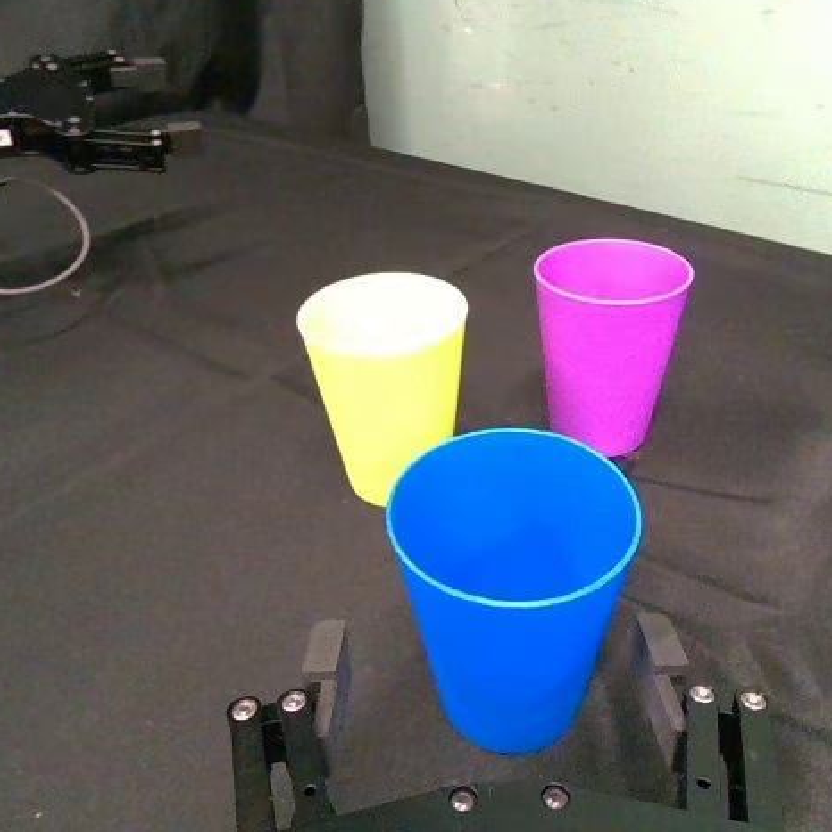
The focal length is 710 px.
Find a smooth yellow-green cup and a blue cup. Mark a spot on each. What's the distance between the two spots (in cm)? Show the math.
Smooth yellow-green cup: at (381, 332), depth ≈ 29.5 cm
Blue cup: at (513, 524), depth ≈ 22.2 cm
Offset in the image plane ≈ 8.4 cm
Depth offset = 29.5 - 22.2 = 7.3 cm
Total distance = sqrt(offset in the image plane^2 + depth offset^2) = sqrt(8.4^2 + 7.3^2) = 11.1 cm
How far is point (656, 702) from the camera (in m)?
0.15
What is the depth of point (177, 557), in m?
0.28
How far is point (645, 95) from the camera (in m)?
0.78
